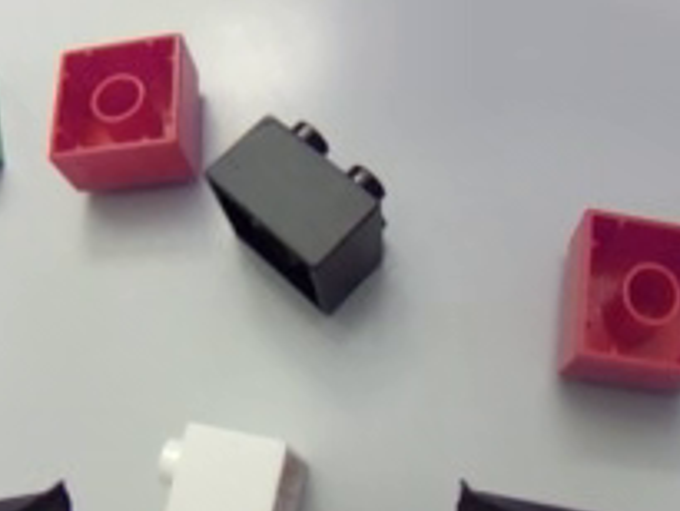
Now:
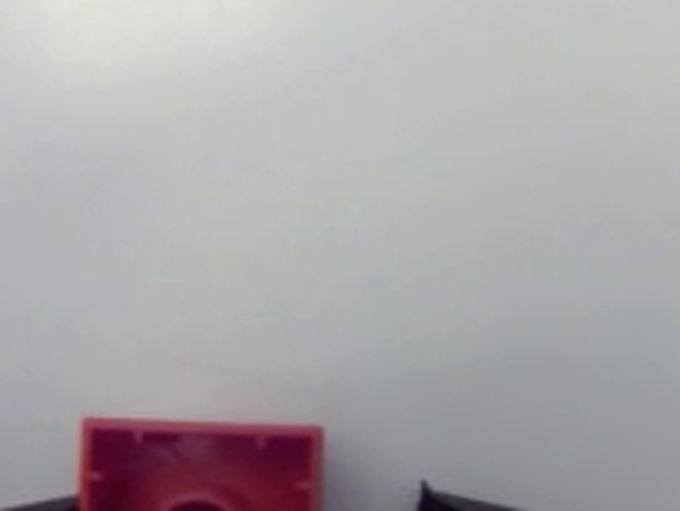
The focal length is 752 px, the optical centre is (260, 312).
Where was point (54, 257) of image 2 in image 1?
[518, 143]
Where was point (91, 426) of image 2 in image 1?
[591, 213]
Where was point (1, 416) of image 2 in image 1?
[486, 242]
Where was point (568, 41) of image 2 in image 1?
out of view
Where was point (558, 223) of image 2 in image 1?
out of view
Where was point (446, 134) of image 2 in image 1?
out of view
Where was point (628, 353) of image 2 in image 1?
out of view
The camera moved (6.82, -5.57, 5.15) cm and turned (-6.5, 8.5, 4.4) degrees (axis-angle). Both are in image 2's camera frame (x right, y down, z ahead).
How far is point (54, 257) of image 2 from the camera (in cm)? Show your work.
Same point in image 1: (518, 143)
Lens distortion: too large to triangulate
Depth by eye ≈ 12.4 cm
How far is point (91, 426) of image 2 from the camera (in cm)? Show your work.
Same point in image 1: (591, 213)
Lens distortion: too large to triangulate
Depth by eye ≈ 10.0 cm
